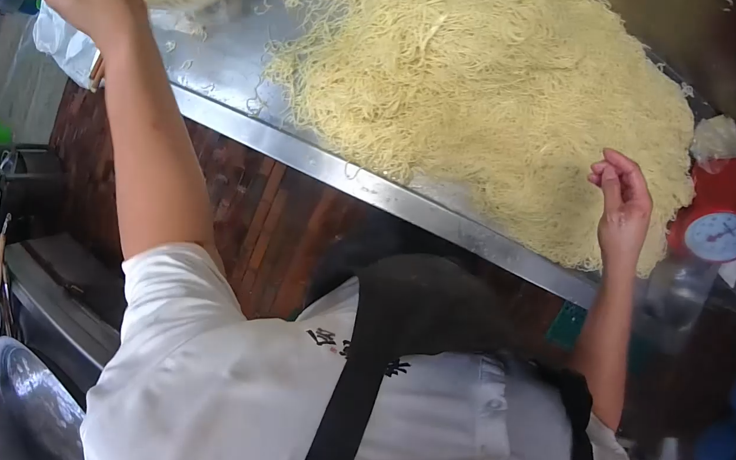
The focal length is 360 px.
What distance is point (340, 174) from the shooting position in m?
0.66

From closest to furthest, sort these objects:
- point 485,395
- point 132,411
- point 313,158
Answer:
point 132,411 → point 485,395 → point 313,158

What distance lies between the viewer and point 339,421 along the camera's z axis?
188mm

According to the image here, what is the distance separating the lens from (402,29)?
1.771 ft

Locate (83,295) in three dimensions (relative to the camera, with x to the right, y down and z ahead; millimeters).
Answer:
(-1036, 269, 1021)

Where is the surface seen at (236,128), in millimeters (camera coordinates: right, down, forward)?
(-264, -201, 674)

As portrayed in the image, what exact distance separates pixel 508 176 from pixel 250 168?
1225 mm

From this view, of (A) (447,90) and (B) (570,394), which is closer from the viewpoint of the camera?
(B) (570,394)

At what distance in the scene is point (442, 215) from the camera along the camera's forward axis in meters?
0.65

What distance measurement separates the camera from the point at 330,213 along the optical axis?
60.37 inches

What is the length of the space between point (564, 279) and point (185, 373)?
0.72 metres

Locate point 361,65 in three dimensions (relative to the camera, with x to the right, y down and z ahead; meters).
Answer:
(-0.009, -0.288, 0.591)

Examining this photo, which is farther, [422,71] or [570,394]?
[422,71]

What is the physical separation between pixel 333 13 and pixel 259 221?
1079 millimetres

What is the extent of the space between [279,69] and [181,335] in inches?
23.71

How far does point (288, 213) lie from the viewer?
154.4cm

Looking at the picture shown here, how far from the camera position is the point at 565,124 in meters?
0.55

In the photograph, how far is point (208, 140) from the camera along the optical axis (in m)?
1.50

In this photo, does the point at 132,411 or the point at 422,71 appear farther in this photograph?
the point at 422,71

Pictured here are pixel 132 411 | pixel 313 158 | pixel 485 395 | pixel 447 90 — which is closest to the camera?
pixel 132 411

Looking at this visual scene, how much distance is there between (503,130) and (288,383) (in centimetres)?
55.1

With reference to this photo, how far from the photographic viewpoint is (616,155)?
35.1 centimetres

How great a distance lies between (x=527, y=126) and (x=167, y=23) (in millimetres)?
752
